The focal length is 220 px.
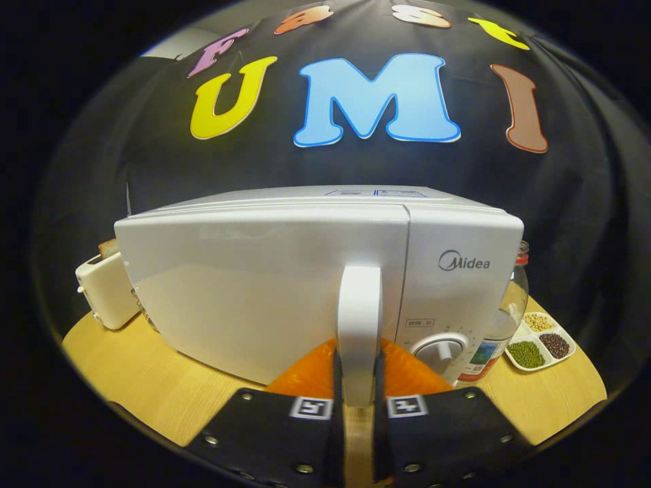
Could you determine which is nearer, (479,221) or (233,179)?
(479,221)

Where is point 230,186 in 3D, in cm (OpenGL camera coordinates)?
(-25.2, 17.2, -52.5)

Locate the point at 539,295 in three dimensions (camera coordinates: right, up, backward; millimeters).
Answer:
(570, -158, -374)

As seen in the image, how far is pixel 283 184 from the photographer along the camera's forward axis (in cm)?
48.6

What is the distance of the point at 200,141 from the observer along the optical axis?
51.1cm

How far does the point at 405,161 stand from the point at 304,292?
387 millimetres

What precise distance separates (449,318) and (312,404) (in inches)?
3.68

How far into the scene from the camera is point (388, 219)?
9.7 centimetres

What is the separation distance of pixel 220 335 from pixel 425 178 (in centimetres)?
44.1

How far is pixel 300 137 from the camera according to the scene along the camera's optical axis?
1.446ft

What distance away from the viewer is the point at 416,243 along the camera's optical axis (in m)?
0.097

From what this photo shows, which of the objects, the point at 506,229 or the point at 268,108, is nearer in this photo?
the point at 506,229

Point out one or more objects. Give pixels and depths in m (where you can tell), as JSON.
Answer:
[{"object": "white toaster", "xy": [106, 288]}, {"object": "divided tray", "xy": [540, 342]}, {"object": "glass jar", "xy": [506, 318]}, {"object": "door handle", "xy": [360, 325], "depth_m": 0.093}, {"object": "microwave", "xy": [327, 278], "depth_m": 0.114}]

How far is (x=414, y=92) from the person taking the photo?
1.095 feet

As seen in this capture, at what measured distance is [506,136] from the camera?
0.302 metres

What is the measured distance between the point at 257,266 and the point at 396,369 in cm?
9.8

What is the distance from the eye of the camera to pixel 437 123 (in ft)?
1.133

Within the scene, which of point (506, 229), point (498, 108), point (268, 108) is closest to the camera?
point (506, 229)
